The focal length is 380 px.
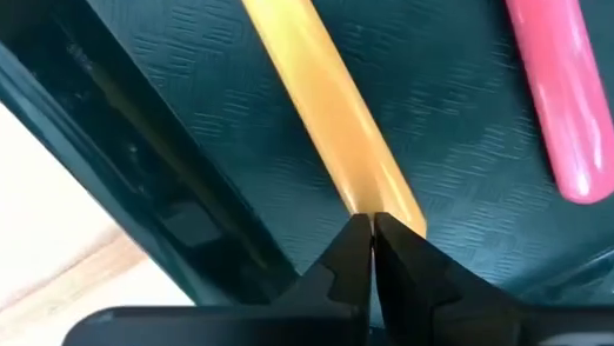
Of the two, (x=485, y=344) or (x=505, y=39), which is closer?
(x=485, y=344)

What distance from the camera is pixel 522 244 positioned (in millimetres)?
123

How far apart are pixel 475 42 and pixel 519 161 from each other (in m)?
0.040

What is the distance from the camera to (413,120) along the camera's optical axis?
0.107 metres

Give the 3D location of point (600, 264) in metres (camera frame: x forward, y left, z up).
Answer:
(0.127, -0.104, -0.032)

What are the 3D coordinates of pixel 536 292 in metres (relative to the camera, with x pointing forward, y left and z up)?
(0.132, -0.083, -0.043)

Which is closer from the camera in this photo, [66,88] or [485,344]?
[485,344]

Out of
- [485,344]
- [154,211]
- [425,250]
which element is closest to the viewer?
[485,344]

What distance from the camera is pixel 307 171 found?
0.113 m

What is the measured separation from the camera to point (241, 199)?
4.60 inches

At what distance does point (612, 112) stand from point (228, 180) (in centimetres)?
11.5

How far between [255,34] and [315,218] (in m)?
0.057

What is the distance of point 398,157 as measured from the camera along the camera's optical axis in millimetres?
112

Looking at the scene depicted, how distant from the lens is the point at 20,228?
0.124m

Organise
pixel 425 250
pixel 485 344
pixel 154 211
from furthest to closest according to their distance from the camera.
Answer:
pixel 154 211
pixel 425 250
pixel 485 344

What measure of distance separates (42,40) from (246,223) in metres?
0.068

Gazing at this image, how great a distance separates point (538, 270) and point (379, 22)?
0.332ft

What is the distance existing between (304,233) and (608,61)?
10.2 centimetres

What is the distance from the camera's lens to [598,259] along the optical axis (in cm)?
12.6

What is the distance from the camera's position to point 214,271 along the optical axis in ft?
0.355

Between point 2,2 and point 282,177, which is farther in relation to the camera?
point 282,177

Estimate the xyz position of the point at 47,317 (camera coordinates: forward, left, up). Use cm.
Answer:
(14.3, 9.2, -5.1)

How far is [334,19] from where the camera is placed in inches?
3.79
